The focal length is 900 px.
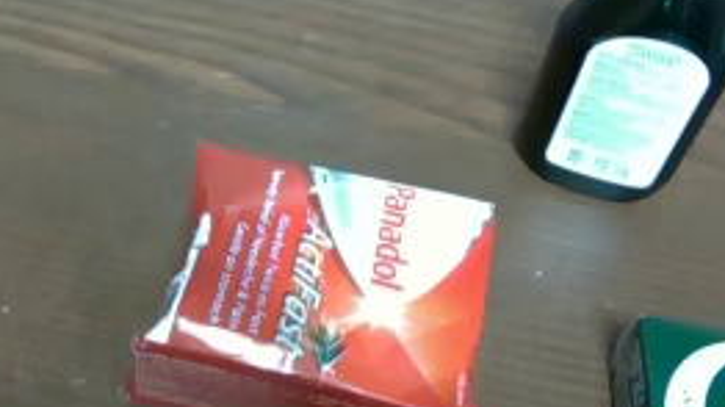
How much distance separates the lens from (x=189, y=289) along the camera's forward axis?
0.717ft

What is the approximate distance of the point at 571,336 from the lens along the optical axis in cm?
26.7

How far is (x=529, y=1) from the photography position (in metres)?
0.375

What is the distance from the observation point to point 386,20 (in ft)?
1.159

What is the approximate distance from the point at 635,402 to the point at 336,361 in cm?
8.1

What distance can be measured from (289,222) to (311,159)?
66mm

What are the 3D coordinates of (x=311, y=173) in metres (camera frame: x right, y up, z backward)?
(-0.015, 0.008, -0.247)

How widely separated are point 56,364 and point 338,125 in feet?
0.414

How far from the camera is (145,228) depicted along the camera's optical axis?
26.9cm

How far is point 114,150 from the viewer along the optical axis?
0.943ft

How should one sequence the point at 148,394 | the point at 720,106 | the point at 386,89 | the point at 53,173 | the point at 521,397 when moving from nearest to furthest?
the point at 148,394, the point at 521,397, the point at 53,173, the point at 386,89, the point at 720,106

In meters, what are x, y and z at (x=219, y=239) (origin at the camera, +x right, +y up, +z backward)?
(-0.037, -0.009, -0.228)

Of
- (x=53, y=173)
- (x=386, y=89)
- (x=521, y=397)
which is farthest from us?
(x=386, y=89)

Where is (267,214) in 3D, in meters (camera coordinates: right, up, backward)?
(-0.026, -0.003, -0.235)

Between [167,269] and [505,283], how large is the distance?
0.333 ft

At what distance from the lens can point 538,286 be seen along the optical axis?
0.278 meters

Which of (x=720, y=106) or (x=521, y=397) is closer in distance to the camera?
(x=521, y=397)

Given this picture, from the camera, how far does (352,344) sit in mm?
217

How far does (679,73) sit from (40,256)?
0.191 metres

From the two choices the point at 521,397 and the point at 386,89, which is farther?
the point at 386,89

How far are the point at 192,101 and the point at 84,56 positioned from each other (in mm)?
44

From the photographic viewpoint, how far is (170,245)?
26.6 centimetres
